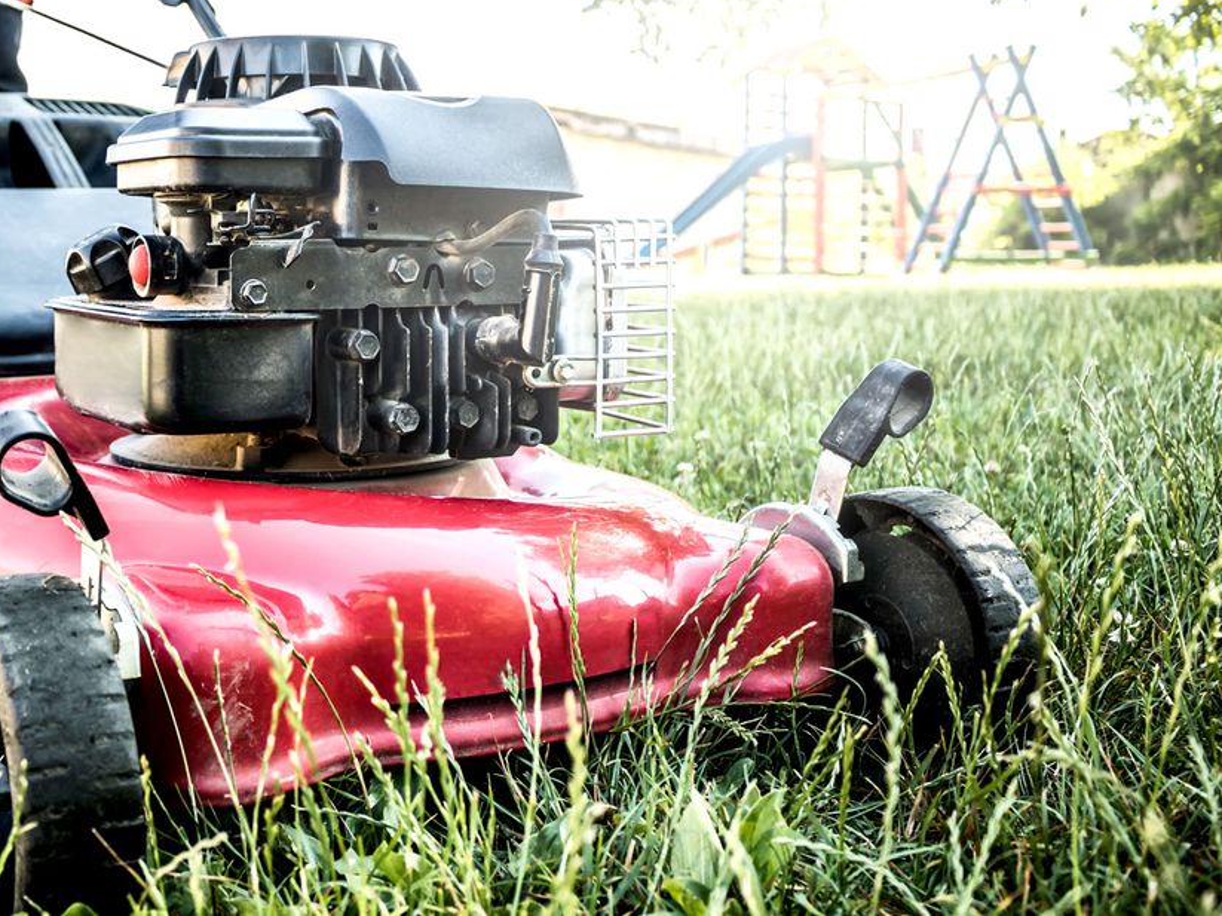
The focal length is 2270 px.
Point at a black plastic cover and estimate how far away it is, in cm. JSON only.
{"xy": [447, 137], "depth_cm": 128.7}
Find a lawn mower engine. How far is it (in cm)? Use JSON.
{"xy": [330, 273], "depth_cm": 128.6}
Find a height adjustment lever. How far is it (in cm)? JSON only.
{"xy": [867, 426], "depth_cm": 133.1}
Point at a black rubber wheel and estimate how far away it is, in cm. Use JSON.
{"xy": [34, 744], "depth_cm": 104.7}
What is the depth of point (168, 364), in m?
1.253
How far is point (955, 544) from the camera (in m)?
1.250
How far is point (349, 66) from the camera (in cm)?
140.0
